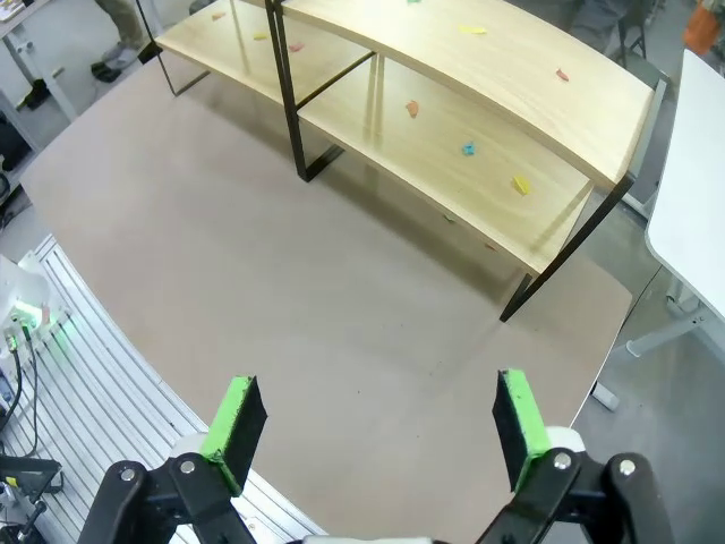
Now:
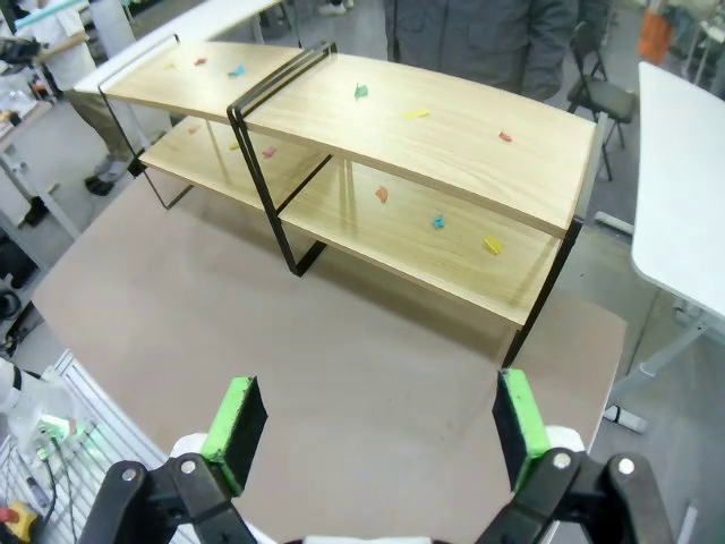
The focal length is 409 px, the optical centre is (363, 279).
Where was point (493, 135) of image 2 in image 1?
[550, 70]
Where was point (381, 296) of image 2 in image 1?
[390, 216]
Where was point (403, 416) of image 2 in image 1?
[395, 345]
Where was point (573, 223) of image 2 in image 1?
[625, 179]
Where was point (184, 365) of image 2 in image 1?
[170, 260]
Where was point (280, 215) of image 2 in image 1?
[299, 112]
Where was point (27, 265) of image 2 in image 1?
[21, 148]
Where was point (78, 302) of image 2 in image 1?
[68, 184]
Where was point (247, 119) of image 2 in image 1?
[285, 3]
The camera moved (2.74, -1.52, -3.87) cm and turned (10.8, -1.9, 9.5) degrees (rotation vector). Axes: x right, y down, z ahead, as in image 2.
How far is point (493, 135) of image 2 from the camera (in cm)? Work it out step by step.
In image 1: (550, 70)
Lens distortion: too large to triangulate
Depth by eye ≈ 41.3 cm
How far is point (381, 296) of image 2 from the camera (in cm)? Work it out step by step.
In image 1: (390, 216)
Lens distortion: small
Corrected for the turn = (390, 216) rotated by (-10.8, 1.9, -9.5) degrees = (399, 289)
Disparity in x = 399 - 381 = 18 px
Pixels from centre = 399 - 363 = 36 px
Depth = (focal length × move right - pixels from centre × move ahead) / disparity = (409 × 2.74 - 36 × (-3.87)) / 18 = (1120.66 - (-139.32)) / 18 = 1259.98 / 18 = 70.0 cm
